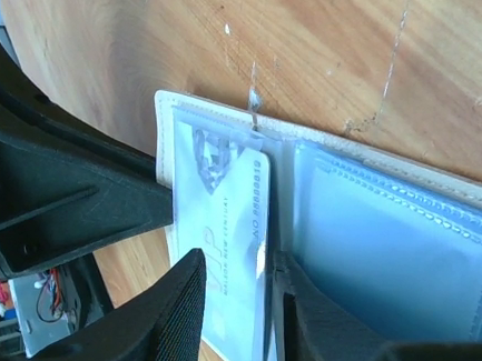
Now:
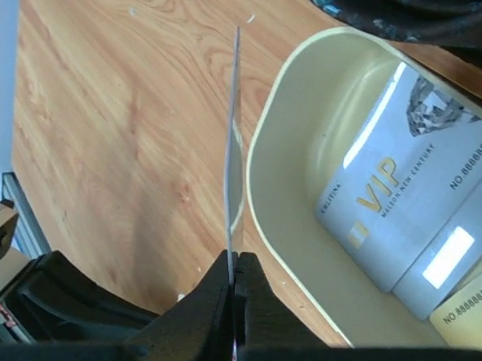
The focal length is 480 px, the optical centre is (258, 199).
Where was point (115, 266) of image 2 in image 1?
[101, 99]
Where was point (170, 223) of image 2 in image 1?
out of view
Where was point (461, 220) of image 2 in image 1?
out of view
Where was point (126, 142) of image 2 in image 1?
out of view
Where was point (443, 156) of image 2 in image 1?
out of view
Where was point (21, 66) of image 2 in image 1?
out of view
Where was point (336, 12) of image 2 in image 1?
out of view
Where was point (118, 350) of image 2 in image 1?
on the gripper
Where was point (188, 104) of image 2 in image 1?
out of view
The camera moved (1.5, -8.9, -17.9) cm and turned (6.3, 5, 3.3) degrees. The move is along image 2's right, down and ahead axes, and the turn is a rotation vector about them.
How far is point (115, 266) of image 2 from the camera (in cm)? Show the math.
Match in image 1: (101, 99)
Lens distortion: small
With the camera's turn undone = (101, 99) rotated by (-6.3, -5, -3.3) degrees = (52, 161)
Disparity in y = 161 - 266 = -105 px
Pixels from centre = 161 - 199 = -38 px
Depth = (focal length · move down - pixels from centre · move ahead) / disparity = (480 · (-8.9) - (-38) · (-17.9)) / (-105) = (-4272 - 680.2) / (-105) = -4952.2 / (-105) = 47.2 cm
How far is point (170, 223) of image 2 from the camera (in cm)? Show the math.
Match in image 1: out of view, so can't triangulate
Estimated depth ≈ 36.9 cm
